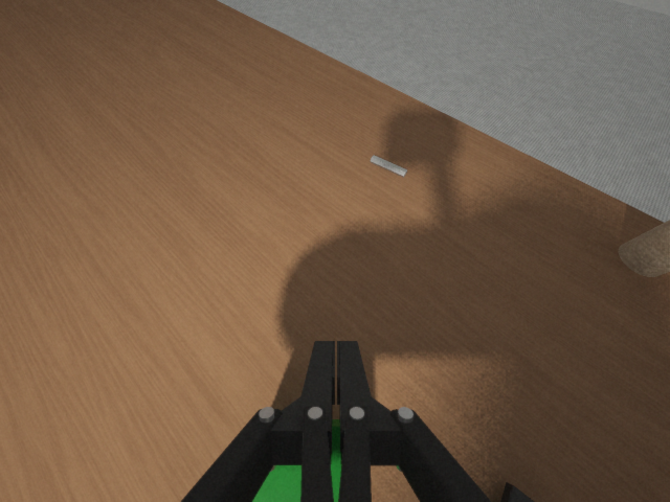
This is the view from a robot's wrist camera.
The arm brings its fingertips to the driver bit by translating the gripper 5cm right, 10cm up and 13cm forward.
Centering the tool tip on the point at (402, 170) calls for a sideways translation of 6cm right.
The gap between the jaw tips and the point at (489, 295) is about 12cm.
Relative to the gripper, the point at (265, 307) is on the left.
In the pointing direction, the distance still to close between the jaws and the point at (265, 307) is 5cm.
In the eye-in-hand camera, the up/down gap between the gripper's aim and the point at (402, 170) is 10cm up.
